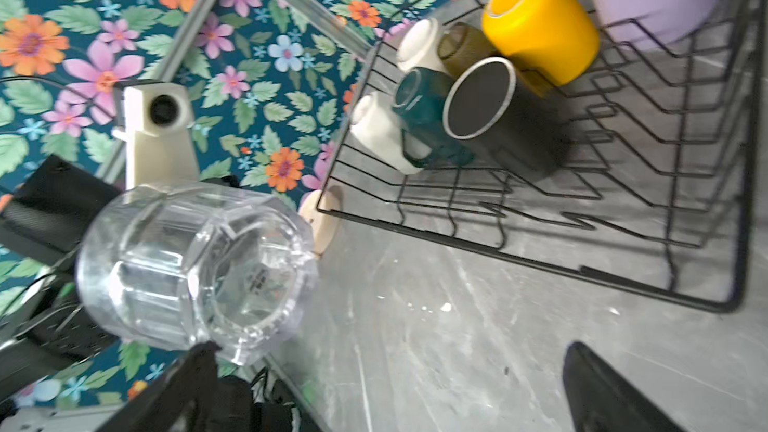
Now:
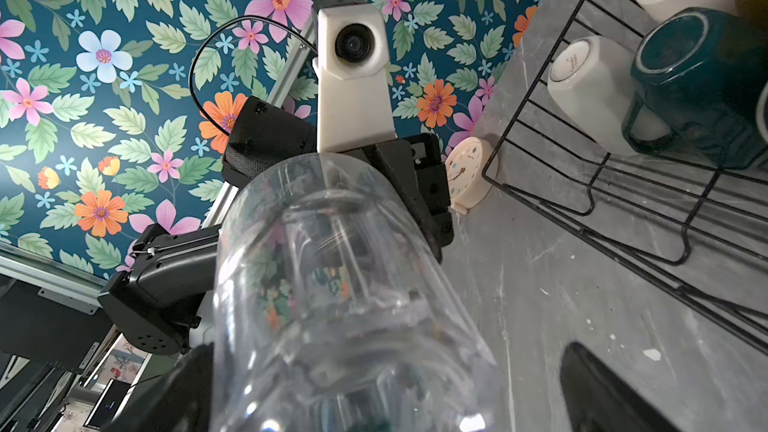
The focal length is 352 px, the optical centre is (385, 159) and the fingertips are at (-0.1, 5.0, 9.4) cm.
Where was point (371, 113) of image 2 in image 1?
[177, 162]
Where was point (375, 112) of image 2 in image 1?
[181, 161]
